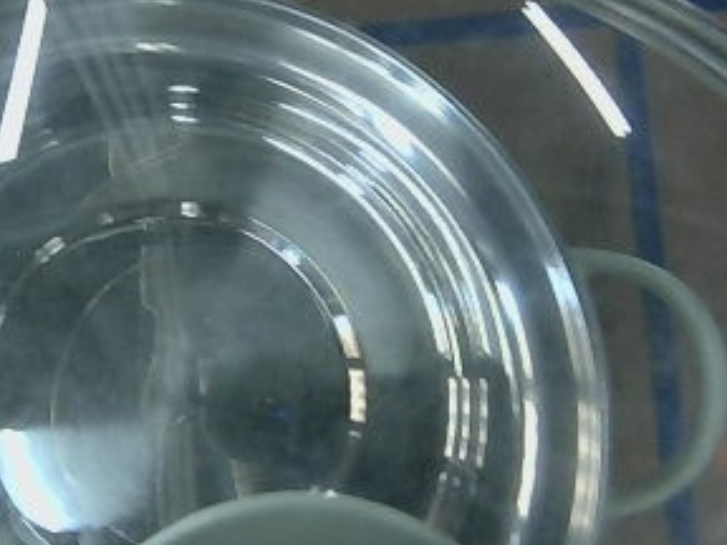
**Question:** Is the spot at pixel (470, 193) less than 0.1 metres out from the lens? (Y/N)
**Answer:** N.

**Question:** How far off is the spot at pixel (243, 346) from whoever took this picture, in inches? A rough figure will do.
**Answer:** Around 10 inches.

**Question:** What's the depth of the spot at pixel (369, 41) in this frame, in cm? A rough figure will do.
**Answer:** Around 22 centimetres.

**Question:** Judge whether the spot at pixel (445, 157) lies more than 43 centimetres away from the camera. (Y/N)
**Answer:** N.

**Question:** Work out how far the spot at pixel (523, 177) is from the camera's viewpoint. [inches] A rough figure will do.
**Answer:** Around 9 inches.

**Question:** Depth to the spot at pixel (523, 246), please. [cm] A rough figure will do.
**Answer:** Around 24 centimetres.

